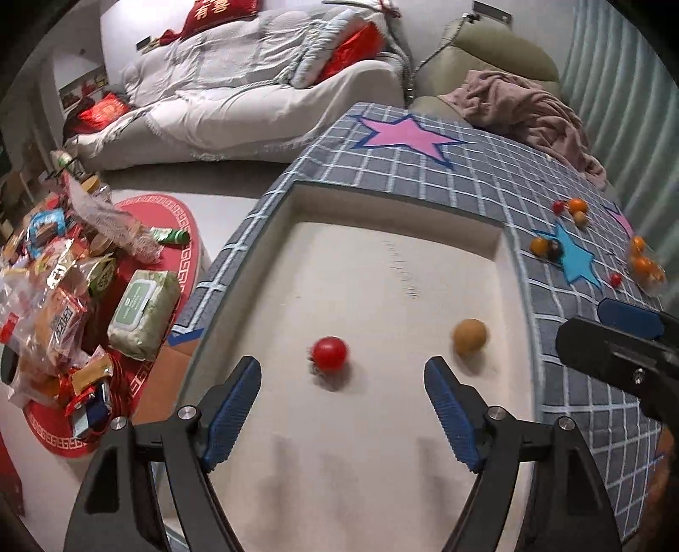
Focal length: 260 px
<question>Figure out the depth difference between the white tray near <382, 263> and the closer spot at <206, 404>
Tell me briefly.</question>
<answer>0.14 m behind.</answer>
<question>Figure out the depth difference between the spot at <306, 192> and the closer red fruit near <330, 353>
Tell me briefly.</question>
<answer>0.08 m behind.</answer>
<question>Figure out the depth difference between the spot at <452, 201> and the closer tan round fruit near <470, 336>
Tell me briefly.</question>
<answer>0.13 m behind.</answer>
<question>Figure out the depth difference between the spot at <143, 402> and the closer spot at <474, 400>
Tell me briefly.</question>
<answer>0.06 m behind.</answer>
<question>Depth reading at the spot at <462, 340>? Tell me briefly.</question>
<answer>About 0.16 m.</answer>
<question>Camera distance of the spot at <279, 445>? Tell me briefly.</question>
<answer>The spot at <279, 445> sits about 0.13 m away.</answer>
